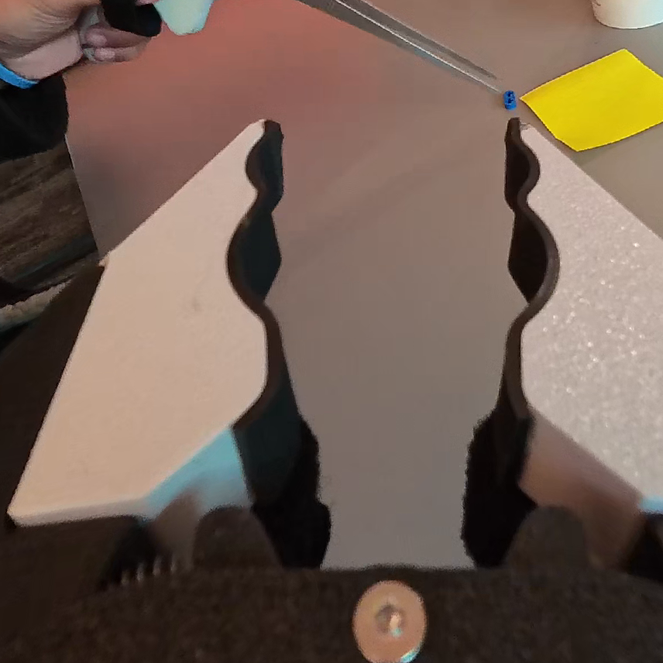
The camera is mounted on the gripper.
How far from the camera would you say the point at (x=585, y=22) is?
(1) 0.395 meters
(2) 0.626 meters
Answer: 1
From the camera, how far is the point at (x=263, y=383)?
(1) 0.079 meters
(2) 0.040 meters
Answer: 1
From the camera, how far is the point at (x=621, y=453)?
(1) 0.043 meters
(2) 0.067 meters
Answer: 2
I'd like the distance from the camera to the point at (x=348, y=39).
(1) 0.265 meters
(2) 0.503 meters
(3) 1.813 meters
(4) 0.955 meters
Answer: 2
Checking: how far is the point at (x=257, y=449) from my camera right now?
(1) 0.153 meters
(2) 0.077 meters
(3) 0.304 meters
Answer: 2
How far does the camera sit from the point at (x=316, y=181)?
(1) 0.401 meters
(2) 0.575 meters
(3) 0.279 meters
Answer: 1
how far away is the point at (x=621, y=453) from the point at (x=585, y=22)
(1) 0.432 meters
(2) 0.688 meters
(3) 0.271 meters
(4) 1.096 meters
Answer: 1
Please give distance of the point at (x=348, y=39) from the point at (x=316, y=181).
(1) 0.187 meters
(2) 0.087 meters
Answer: 1
